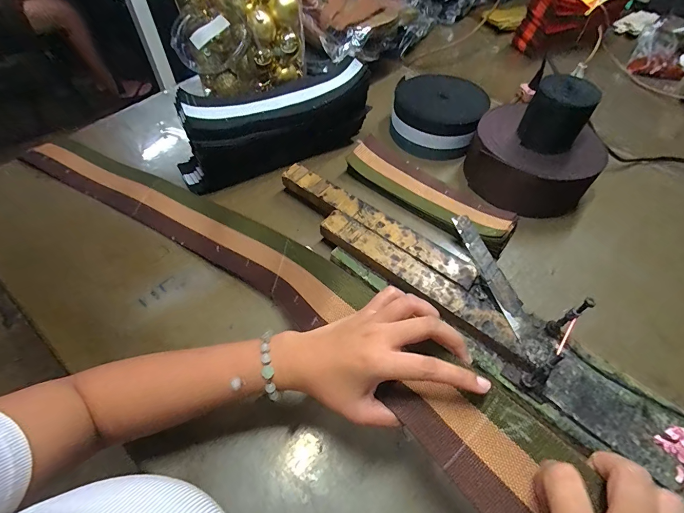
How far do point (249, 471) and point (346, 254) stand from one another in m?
0.28

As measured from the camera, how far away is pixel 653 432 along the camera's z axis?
368 millimetres

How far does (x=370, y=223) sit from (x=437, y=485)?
1.030ft

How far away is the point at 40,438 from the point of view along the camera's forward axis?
0.900ft

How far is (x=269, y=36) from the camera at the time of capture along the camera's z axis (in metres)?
0.56

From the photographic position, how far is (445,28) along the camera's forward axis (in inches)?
40.68

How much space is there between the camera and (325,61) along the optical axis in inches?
27.14

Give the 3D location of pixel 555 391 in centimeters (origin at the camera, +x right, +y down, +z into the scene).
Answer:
(23.7, 15.0, 39.2)

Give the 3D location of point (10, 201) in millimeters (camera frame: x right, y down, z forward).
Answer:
(-579, -95, 614)

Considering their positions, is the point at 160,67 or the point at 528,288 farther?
the point at 160,67

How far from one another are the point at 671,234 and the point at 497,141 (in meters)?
0.29

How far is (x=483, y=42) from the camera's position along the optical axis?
1.00 meters

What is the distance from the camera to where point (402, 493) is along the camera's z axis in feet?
1.12

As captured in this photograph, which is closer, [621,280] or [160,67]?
[621,280]

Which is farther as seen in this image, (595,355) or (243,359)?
(595,355)

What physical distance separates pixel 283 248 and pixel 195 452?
23.6 centimetres

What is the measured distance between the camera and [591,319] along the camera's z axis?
0.46 metres

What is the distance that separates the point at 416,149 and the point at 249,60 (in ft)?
1.06

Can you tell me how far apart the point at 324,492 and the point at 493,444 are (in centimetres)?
18.4

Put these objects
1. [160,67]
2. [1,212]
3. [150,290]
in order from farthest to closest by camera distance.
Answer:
1. [160,67]
2. [1,212]
3. [150,290]

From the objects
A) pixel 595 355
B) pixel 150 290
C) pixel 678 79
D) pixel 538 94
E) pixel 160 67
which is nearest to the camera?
pixel 595 355

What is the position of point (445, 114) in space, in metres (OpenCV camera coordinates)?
(0.186, -0.255, 0.631)

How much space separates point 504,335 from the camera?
40.4 centimetres
